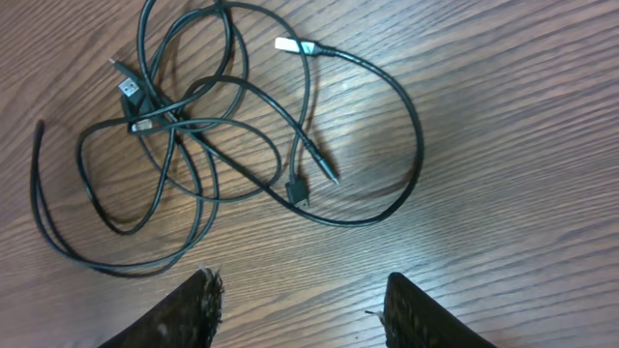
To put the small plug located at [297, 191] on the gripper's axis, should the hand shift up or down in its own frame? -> Down.
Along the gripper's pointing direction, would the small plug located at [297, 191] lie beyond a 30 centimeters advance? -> No.
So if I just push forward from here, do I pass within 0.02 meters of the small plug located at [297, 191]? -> No.
